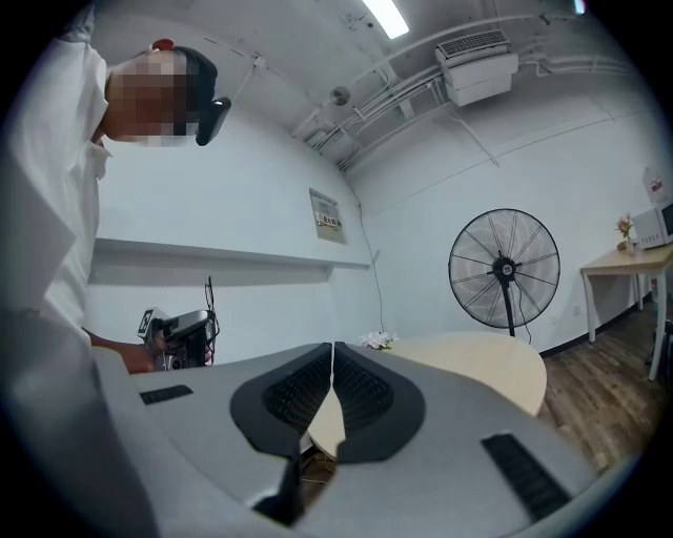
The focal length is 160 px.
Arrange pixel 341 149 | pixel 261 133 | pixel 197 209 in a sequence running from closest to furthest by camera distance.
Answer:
pixel 197 209 < pixel 261 133 < pixel 341 149

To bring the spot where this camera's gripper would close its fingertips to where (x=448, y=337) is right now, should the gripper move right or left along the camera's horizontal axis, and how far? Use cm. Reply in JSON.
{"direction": "right", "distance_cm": 71.5}

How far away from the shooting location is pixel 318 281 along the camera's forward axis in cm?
141.2

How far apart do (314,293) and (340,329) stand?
0.411 m

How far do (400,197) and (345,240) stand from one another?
0.942 meters

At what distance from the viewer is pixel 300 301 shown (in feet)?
3.946

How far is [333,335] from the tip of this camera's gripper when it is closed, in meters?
1.357

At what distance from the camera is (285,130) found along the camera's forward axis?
149.4 cm

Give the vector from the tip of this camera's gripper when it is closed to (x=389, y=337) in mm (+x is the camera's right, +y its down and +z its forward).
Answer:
(287, 328, 676)

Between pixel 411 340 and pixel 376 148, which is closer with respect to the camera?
pixel 411 340

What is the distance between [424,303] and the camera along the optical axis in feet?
5.368

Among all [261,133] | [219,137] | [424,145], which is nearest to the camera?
[219,137]

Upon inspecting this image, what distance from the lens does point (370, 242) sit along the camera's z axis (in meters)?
2.076

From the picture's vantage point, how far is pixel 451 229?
58.27 inches

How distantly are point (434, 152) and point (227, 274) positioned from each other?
2.472 m

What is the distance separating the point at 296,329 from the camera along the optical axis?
1090 mm

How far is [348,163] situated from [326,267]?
1.741 meters

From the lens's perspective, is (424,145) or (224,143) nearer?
(224,143)

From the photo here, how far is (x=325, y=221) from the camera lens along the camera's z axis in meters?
1.575

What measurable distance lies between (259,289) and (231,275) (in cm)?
19.6

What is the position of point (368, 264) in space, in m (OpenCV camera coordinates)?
(0.386, -0.028, 1.916)

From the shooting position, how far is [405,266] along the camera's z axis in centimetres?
179.2

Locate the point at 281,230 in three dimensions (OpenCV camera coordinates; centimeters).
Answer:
(-38.7, -25.0, 105.7)

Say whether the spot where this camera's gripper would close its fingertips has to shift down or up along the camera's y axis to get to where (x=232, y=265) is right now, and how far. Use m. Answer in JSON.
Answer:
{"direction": "up", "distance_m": 0.061}

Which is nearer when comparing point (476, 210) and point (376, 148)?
point (476, 210)

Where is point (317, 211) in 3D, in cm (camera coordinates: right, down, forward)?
(-19.7, -54.4, 151.8)

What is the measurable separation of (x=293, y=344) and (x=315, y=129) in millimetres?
2319
